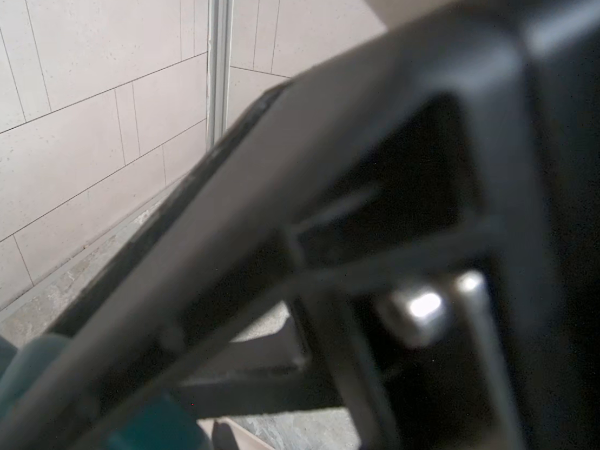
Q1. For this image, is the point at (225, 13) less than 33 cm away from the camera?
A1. nope

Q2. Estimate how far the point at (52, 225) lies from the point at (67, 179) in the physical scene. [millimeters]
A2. 67 mm

